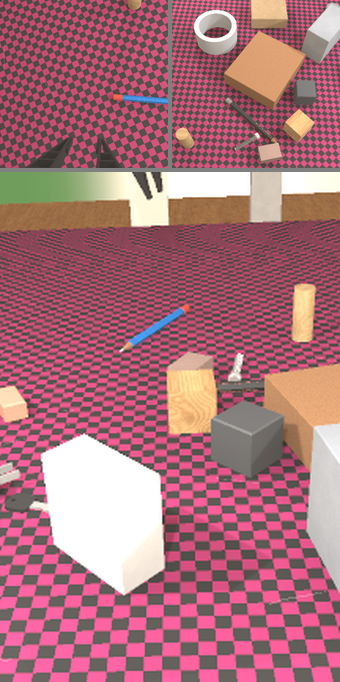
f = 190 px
In this image, the depth of the pencil at (160, 101) is roughly 27.1 cm.
The spot at pixel (45, 79) and the pencil at (160, 101) are 18.4 cm apart.
The distance from the camera to the spot at pixel (104, 90) comes out to 30.0 cm.
The distance from the camera to the spot at pixel (6, 110) comes out to 33.5 cm.
The camera sees the spot at pixel (46, 7) at a depth of 34.0 cm.
In this image, the spot at pixel (9, 60) is behind the spot at pixel (153, 8) by roughly 4.9 cm.
A string stretched from the spot at pixel (9, 60) to the spot at pixel (46, 7) would measure 11.0 cm.
